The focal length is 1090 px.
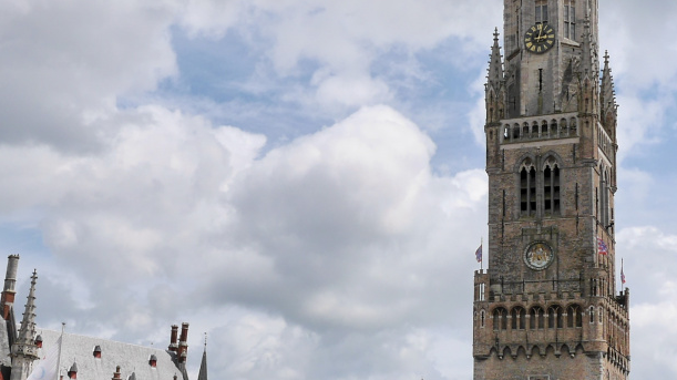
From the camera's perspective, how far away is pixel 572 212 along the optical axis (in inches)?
2848

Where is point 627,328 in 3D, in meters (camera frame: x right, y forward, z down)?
(19.80, 75.40, 9.52)

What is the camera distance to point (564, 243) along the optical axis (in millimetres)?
71787

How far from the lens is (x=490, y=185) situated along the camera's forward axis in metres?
75.9

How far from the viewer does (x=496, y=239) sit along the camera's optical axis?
73921 mm

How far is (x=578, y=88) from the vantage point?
7583 centimetres

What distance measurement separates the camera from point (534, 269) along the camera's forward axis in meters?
72.1

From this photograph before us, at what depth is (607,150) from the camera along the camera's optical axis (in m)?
78.0

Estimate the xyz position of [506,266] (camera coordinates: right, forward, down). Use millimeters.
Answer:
(11168, 72906, 5100)

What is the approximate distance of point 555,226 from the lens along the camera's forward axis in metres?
72.4

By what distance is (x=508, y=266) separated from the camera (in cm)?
7291
